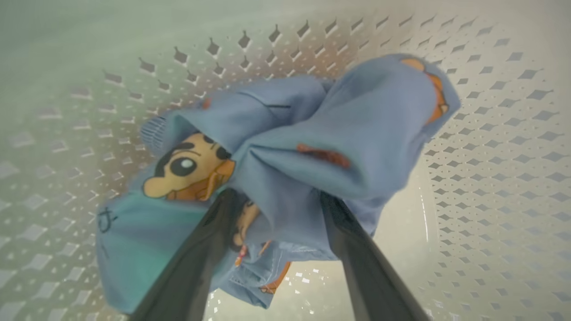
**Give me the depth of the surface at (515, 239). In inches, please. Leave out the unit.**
5

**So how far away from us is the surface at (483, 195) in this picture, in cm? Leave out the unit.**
15

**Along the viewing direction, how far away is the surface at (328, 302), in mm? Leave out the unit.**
171

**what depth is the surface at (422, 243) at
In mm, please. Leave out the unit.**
186

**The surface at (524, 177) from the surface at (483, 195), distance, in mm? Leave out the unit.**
32

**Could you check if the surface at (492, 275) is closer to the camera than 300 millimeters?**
Yes

